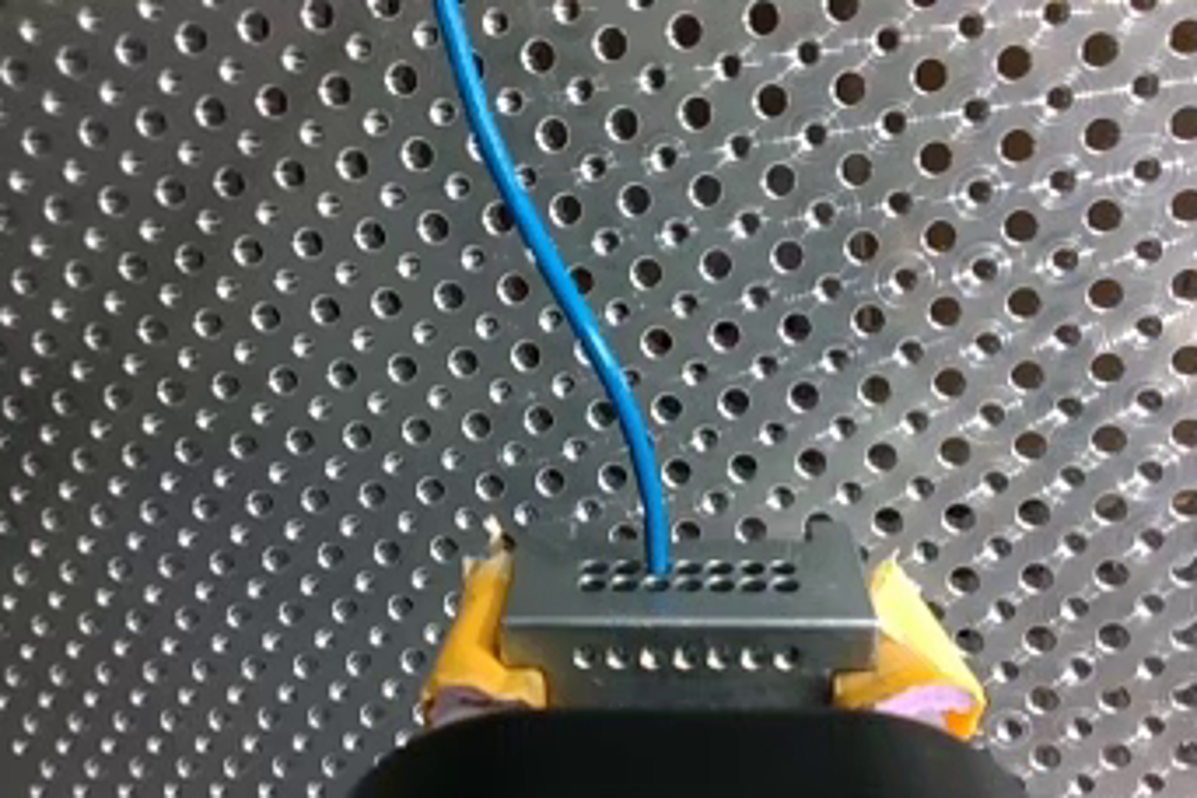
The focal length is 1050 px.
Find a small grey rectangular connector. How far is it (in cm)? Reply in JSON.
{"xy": [722, 635], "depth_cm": 12.3}
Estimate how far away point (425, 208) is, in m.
0.30
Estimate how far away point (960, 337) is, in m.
0.29
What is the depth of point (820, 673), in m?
0.12
